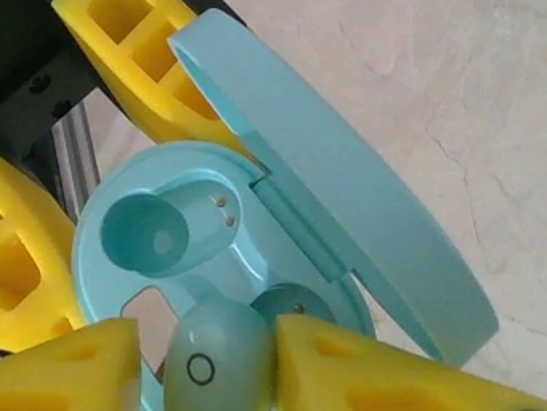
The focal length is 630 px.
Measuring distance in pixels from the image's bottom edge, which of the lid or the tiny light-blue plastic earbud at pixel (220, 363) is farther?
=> the lid
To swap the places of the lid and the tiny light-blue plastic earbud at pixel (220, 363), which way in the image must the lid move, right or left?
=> left
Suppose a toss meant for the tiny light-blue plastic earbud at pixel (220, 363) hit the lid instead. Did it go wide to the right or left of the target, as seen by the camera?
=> right
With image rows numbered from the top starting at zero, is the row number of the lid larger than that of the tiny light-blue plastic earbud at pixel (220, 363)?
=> no
